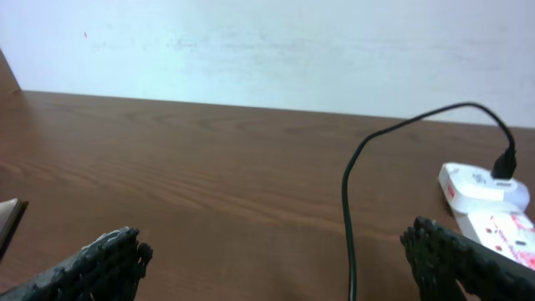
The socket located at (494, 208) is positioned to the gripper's right.
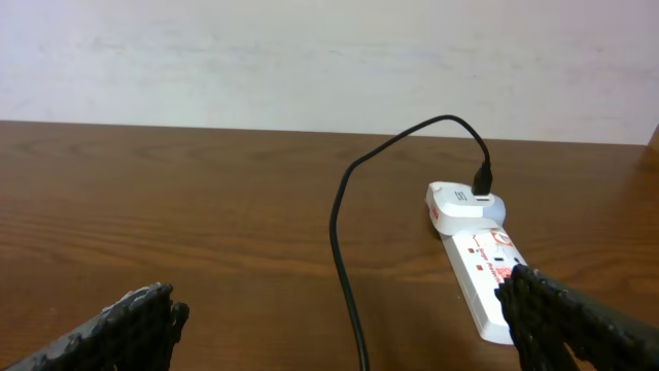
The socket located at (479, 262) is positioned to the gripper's right.
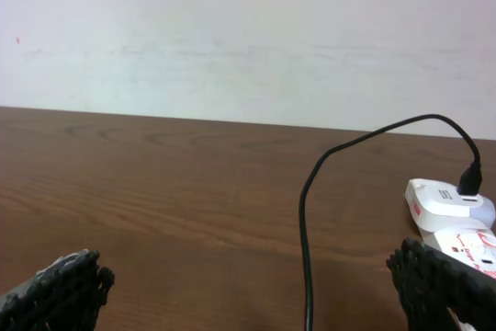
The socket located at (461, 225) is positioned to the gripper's right.
